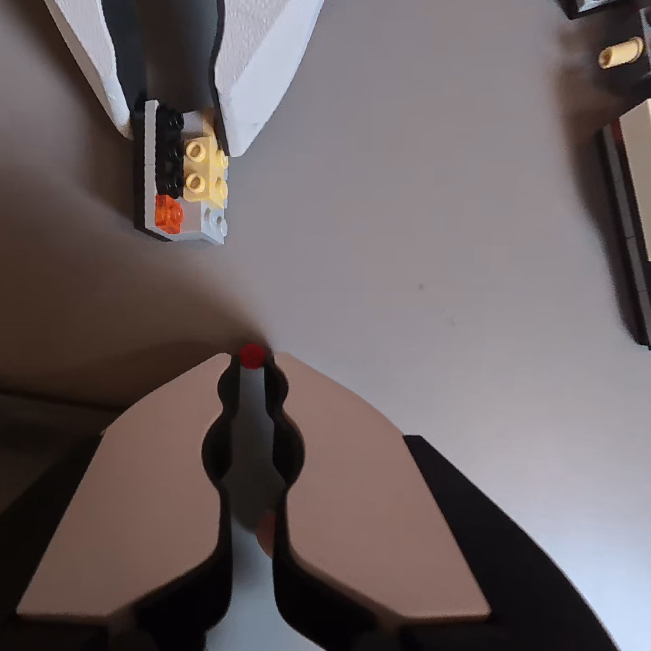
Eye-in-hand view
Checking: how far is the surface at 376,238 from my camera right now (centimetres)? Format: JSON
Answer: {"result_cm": 15.2}
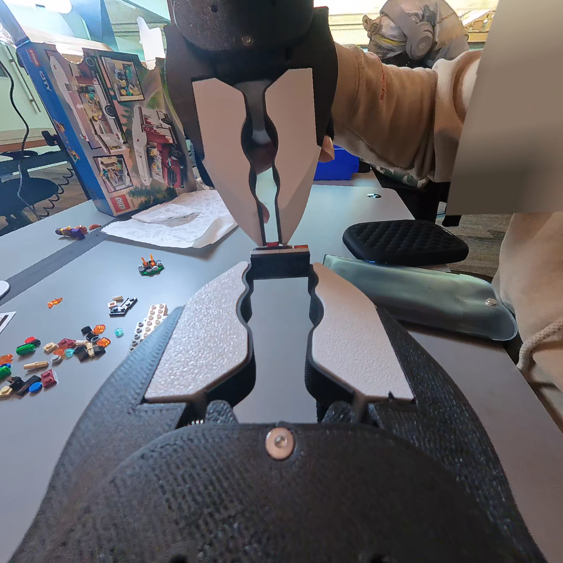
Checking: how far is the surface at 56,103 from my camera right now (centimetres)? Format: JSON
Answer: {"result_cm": 38.7}
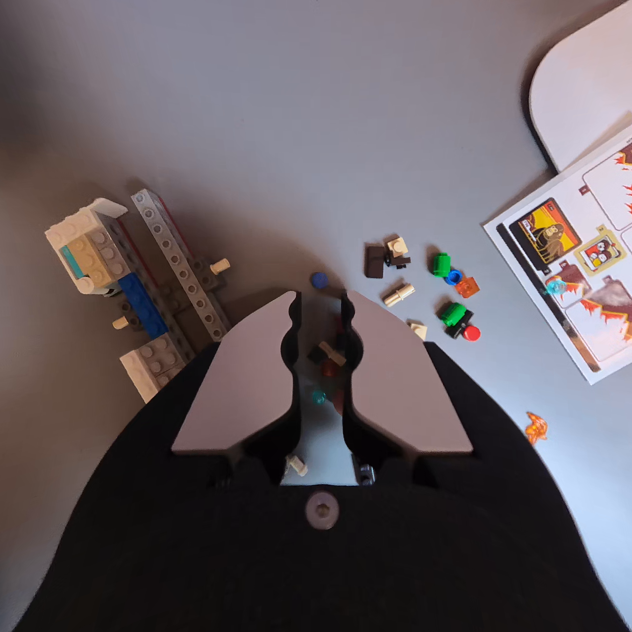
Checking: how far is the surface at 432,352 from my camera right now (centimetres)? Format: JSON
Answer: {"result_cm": 9.0}
